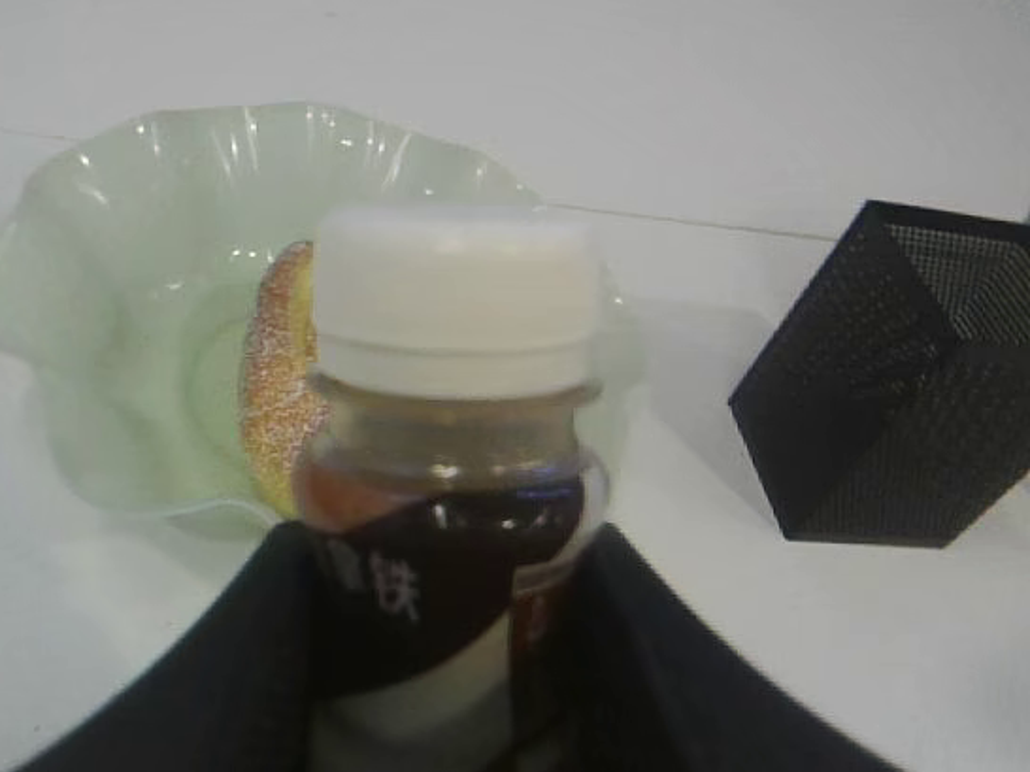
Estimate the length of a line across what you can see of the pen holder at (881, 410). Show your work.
Actual size ≈ 12.7 cm
Edge pixels: (880, 202), (880, 542)
Size in the image = 542 - 202 = 340 px
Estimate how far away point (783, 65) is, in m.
0.681
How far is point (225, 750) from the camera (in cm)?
7.2
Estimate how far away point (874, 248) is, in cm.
31.9
